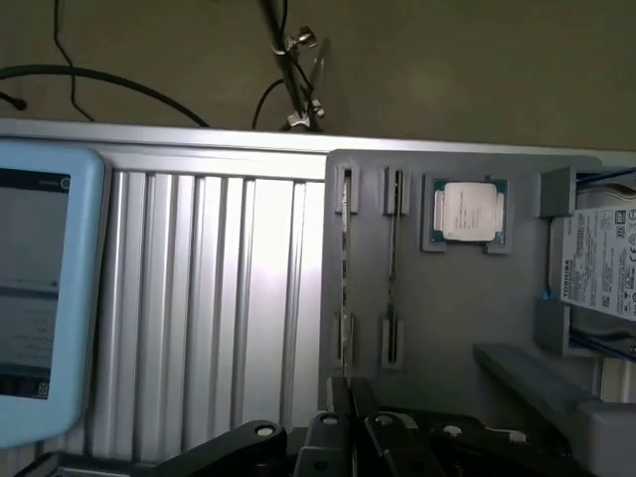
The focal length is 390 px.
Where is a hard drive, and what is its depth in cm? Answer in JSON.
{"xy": [601, 268], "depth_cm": 22.8}
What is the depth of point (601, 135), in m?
1.13
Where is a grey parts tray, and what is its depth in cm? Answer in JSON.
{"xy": [447, 317], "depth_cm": 29.6}
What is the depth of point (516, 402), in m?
0.29
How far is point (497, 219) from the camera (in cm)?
28.1
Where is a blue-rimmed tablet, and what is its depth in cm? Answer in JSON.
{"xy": [40, 298], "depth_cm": 28.2}
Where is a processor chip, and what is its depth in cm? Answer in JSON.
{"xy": [469, 210], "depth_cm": 28.1}
